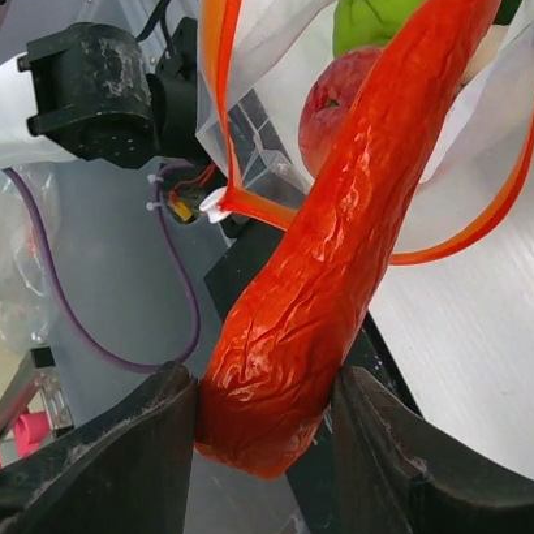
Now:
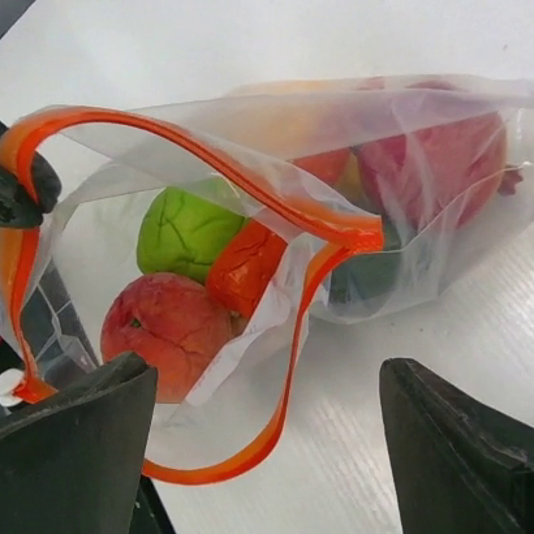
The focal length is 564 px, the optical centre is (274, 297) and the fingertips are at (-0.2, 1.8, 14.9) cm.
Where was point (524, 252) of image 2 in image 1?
out of view
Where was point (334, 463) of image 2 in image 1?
out of view
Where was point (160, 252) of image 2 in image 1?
[354, 31]
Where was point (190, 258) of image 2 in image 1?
[390, 34]
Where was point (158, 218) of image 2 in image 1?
out of view
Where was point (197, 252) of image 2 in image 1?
[397, 24]
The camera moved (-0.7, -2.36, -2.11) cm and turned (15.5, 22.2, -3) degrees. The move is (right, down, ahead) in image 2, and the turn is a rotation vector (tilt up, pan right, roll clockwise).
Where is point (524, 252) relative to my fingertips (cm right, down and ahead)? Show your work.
Same point in image 1: out of view, so can't triangulate
Depth by eye ≈ 30.3 cm
Right of the camera = (x − centre x) × depth ÷ focal length = (524 − 274) × 30.3 ÷ 564 = 13.4 cm
Down from the camera = (y − centre y) × depth ÷ focal length = (252 − 297) × 30.3 ÷ 564 = -2.4 cm
Offset = (right, down, depth) − fingertips = (13.4, -2.4, 30.3) − (-0.2, 1.8, 14.9) = (13.6, -4.2, 15.4) cm
Between the fingers? no
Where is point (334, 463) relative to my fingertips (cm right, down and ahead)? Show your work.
Same point in image 1: out of view, so can't triangulate
Depth by eye ≈ 32.9 cm
Right of the camera = (x − centre x) × depth ÷ focal length = (334 − 274) × 32.9 ÷ 564 = 3.5 cm
Down from the camera = (y − centre y) × depth ÷ focal length = (463 − 297) × 32.9 ÷ 564 = 9.7 cm
Offset = (right, down, depth) − fingertips = (3.5, 9.7, 32.9) − (-0.2, 1.8, 14.9) = (3.7, 7.9, 18.0) cm
Between the fingers? no
